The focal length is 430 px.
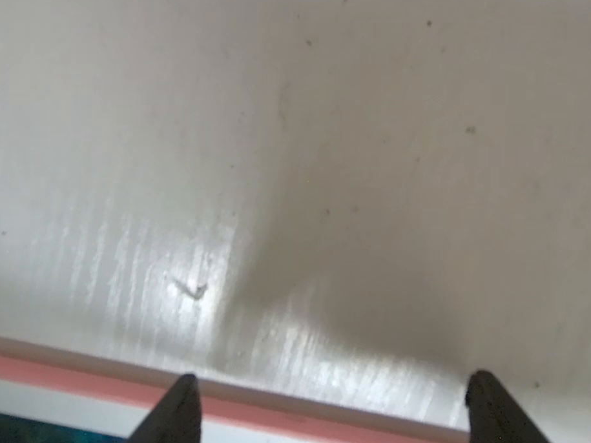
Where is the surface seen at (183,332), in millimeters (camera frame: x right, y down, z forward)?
(-27, 25, 114)

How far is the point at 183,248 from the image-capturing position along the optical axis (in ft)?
0.352

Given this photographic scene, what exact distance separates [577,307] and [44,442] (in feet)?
0.454

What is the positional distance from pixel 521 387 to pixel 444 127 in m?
0.065

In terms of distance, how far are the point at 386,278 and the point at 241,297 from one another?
0.035 metres

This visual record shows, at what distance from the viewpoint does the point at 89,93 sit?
0.319 ft

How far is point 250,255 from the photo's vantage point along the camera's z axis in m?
0.106

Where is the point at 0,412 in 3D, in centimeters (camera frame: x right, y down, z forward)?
(-7.6, 4.5, 12.5)

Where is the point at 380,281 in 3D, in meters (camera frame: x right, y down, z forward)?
(0.021, 0.013, 0.105)

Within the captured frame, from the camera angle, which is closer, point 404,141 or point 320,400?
point 404,141

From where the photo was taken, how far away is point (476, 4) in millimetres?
84

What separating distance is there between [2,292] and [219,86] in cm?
7.3

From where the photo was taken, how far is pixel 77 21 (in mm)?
93

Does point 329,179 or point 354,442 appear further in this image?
point 354,442

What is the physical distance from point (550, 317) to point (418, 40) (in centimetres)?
6.9

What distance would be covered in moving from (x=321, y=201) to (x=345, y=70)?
0.028 metres

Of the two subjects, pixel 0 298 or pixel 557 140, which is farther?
pixel 0 298

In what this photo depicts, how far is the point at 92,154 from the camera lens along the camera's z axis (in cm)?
10.2

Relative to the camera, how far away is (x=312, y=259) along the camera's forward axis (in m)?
0.105

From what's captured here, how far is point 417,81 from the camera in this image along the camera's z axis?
3.54 inches

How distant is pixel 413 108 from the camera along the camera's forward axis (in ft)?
0.301
